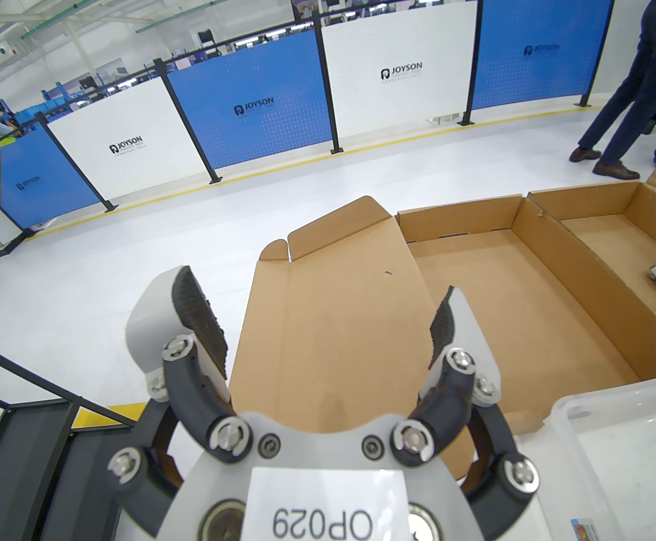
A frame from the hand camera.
1. Where along the depth axis is the spot at x=372, y=400, counting from the camera? A rough figure will do.
23 centimetres
2. Depth to the spot at x=81, y=237, please. A rough figure will do.
216 centimetres
3. The spot at x=274, y=27: more than 300 centimetres from the lens or not?
No
4. Tell me the distance from the viewpoint to the spot at x=432, y=285. A rough figure will do.
37 centimetres
